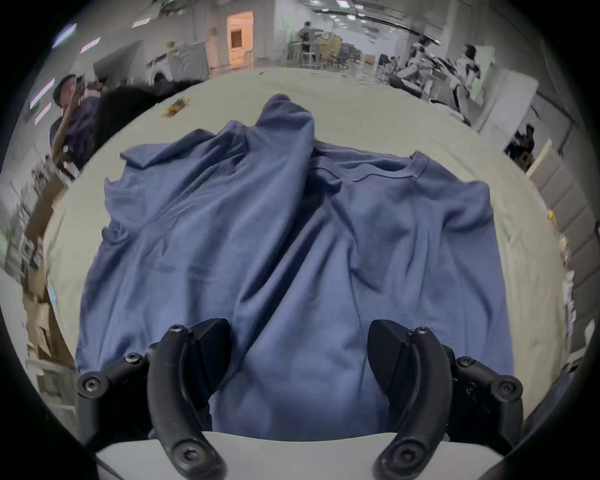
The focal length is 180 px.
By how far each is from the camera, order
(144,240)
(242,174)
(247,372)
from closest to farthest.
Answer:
(247,372) → (144,240) → (242,174)

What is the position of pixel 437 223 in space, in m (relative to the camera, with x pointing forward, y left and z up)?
(0.162, -0.154, 0.020)

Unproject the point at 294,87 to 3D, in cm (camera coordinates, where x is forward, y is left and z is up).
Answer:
(33.3, 1.4, 38.0)

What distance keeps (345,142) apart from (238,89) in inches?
14.56

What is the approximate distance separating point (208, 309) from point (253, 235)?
0.236ft

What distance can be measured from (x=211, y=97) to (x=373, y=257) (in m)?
0.49

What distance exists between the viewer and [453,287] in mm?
133

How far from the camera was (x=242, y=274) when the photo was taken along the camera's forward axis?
5.32 inches

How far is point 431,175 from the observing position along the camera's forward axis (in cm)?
18.6

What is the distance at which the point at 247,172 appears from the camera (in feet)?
0.58

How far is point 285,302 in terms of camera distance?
0.12 meters

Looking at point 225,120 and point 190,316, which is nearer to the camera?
point 190,316

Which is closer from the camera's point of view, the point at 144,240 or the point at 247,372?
the point at 247,372

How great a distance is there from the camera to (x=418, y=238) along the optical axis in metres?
0.15

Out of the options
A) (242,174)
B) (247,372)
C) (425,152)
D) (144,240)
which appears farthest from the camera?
(425,152)

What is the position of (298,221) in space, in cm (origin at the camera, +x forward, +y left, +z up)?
(16.0, 0.1, 1.8)

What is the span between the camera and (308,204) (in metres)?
0.17

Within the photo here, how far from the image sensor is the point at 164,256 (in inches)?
5.44

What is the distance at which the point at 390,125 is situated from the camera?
242 mm

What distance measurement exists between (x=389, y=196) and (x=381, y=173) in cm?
3.3

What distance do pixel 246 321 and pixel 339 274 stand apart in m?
0.08

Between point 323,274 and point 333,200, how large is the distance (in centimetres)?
7.4

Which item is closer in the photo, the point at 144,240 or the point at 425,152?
the point at 144,240
